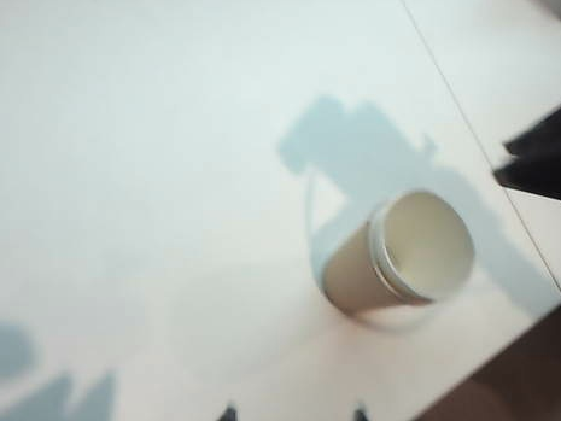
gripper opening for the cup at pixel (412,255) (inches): 3
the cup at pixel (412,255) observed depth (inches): 16
